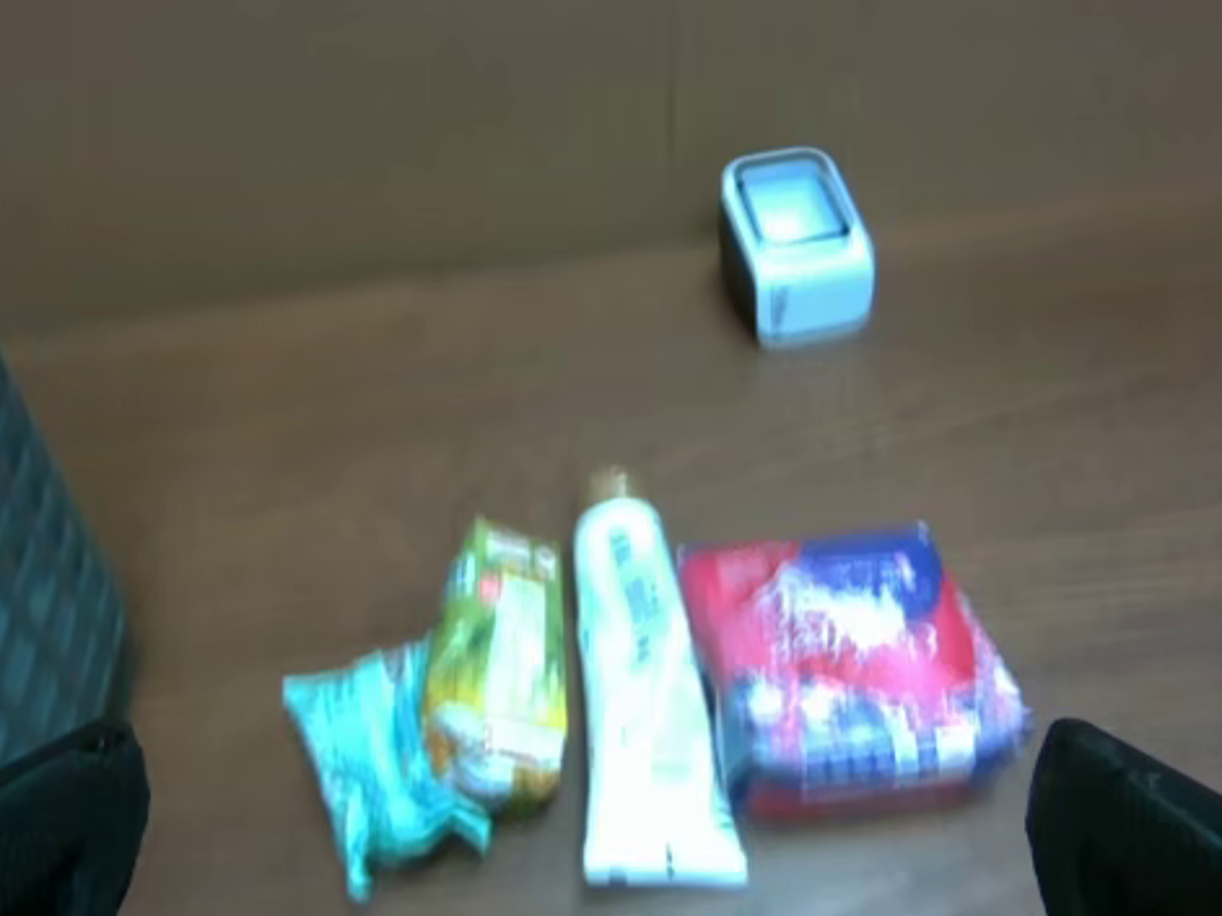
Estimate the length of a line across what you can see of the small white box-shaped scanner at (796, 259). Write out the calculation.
Physical span ≈ 14.6 cm
Endpoints: (775, 152), (813, 340)
Apparent span = √((813 - 775)² + (340 - 152)²) = 192 px
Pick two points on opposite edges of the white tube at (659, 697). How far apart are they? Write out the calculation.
Physical span ≈ 18.0 cm
Endpoints: (653, 511), (665, 882)
Apparent span = √((665 - 653)² + (882 - 511)²) = 371 px
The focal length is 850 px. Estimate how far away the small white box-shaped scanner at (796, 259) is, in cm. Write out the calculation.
Depth = focal length × physical span / apparent span = 850 × 14.6 / 192 = 64.6 cm
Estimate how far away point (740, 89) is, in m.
0.664
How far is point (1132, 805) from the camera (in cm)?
7.4
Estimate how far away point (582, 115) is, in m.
0.667
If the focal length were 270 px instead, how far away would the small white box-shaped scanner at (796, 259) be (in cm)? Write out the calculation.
Depth = focal length × physical span / apparent span = 270 × 14.6 / 192 = 20.5 cm
